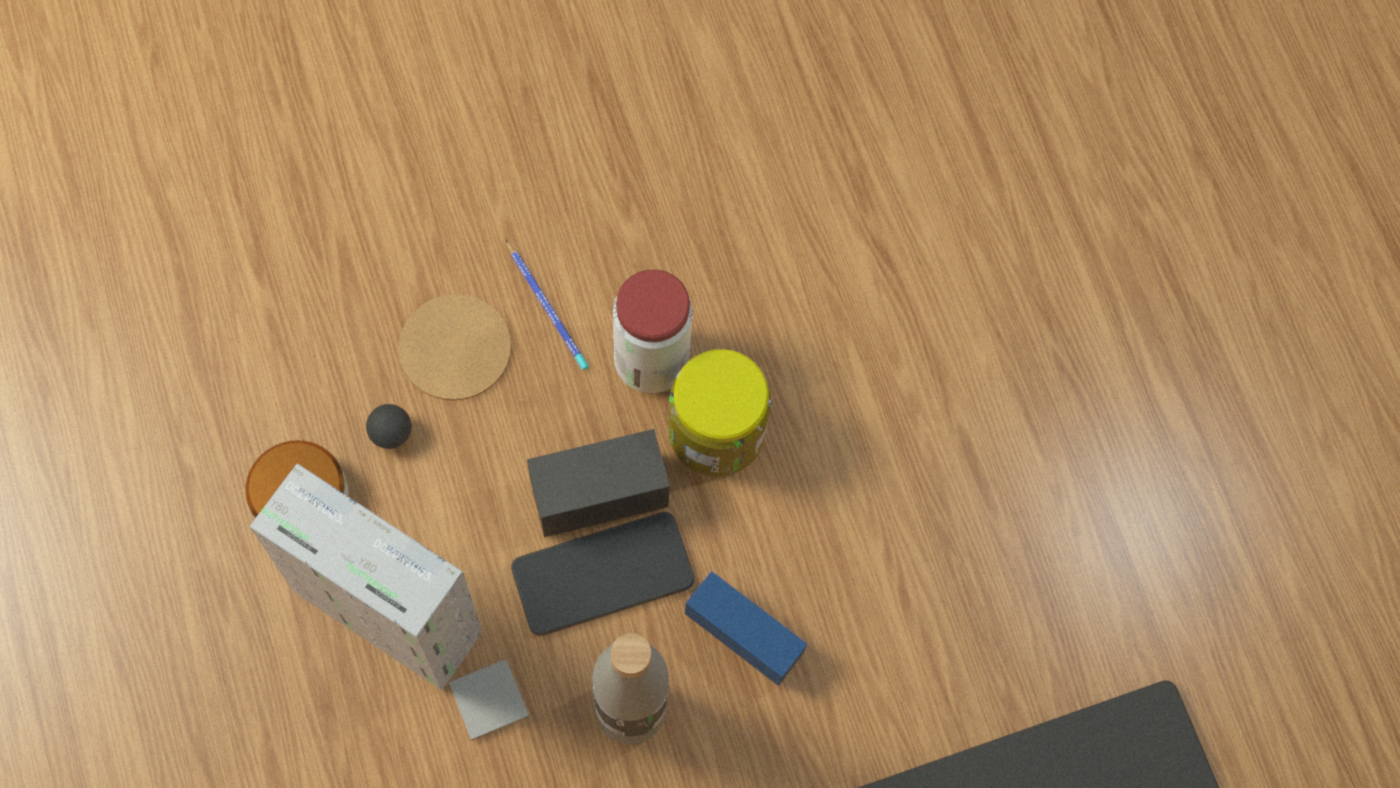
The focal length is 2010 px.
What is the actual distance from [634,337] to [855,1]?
1.532ft

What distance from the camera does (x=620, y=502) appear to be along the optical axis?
1.716 m

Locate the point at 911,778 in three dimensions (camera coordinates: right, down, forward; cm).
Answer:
(17.7, 32.2, 168.7)

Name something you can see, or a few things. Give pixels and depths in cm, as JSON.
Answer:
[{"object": "phone", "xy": [602, 573], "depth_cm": 174.0}, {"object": "bottle", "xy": [630, 690], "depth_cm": 154.1}]

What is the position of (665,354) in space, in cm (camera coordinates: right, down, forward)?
(-2.9, -3.4, 170.9)

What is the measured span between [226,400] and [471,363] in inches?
8.62

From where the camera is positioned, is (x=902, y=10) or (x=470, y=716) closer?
(x=470, y=716)

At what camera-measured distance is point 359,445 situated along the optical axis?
1779 mm

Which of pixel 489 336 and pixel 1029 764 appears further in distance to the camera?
pixel 489 336

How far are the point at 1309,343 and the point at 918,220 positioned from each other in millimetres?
374

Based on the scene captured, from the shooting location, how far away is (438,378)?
179.8cm

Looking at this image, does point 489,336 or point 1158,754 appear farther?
point 489,336

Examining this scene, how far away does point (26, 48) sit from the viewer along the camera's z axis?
1896mm

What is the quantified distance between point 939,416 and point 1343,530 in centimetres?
37.0

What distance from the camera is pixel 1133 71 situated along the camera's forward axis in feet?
6.321

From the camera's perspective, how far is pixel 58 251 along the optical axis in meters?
1.830

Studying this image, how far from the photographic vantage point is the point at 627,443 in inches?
67.72

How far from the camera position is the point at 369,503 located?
1762 mm
